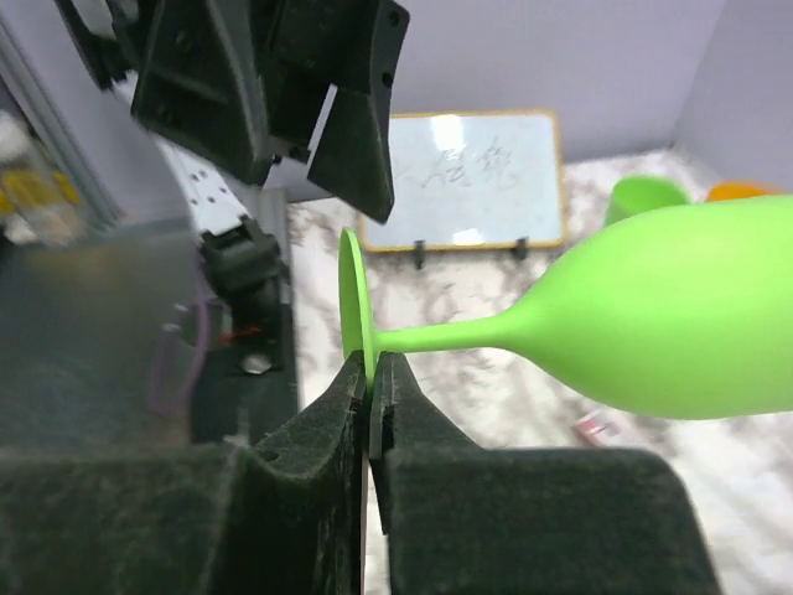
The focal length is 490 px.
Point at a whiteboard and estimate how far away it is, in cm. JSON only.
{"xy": [477, 176], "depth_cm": 71.6}
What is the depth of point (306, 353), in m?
0.614
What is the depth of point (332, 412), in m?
0.095
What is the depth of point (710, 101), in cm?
82.8
